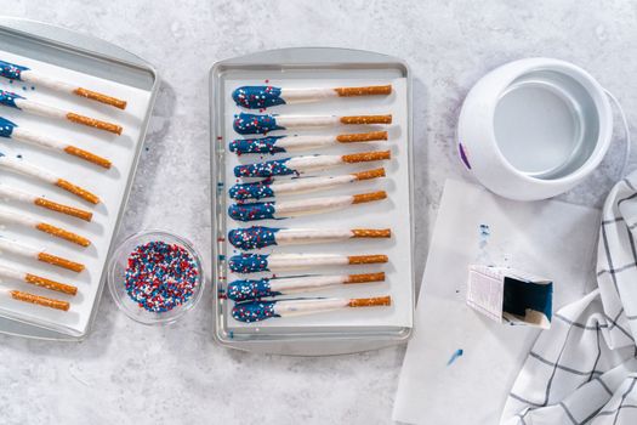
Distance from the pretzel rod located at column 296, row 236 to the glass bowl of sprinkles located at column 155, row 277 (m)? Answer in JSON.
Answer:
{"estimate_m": 0.17}
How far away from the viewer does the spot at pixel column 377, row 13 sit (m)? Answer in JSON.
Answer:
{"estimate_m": 1.26}
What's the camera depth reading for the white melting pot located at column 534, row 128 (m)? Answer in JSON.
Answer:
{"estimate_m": 1.23}
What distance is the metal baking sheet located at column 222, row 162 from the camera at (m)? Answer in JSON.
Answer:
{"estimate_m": 1.24}
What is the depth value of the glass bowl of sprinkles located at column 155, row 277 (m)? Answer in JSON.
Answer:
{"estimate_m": 1.22}
